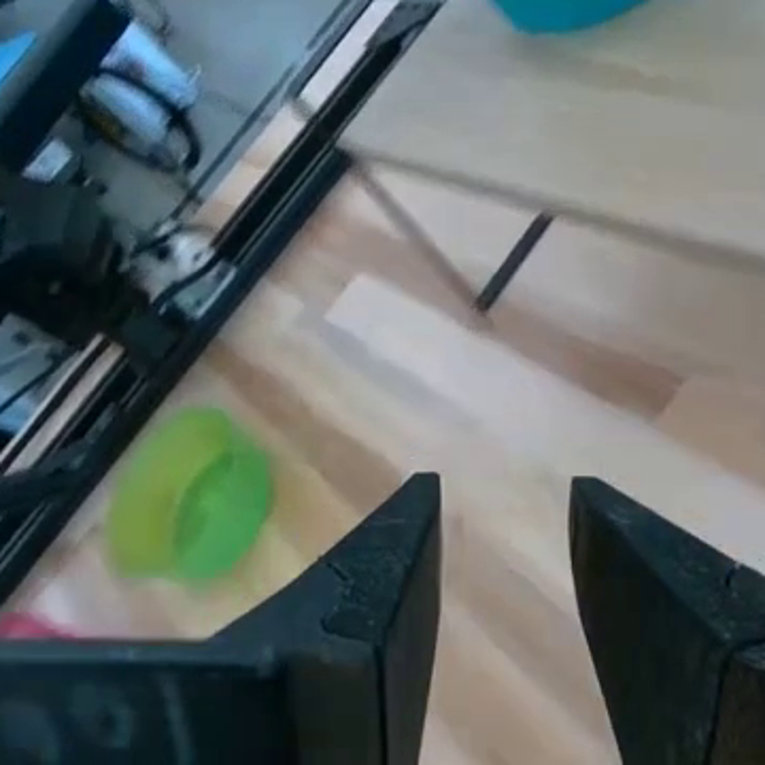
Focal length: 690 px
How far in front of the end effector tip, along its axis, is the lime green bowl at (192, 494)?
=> 34.9 cm
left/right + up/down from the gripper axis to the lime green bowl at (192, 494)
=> left: 19.8 cm / down: 19.5 cm
